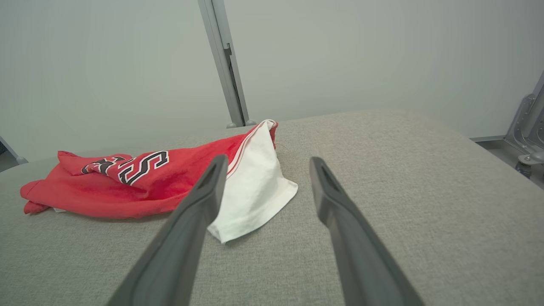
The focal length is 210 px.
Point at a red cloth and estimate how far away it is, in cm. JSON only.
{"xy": [142, 188], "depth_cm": 24.4}
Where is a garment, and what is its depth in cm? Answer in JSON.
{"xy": [117, 186], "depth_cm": 27.0}
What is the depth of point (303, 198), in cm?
24.6
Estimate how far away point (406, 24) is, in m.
0.569
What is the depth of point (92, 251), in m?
0.224
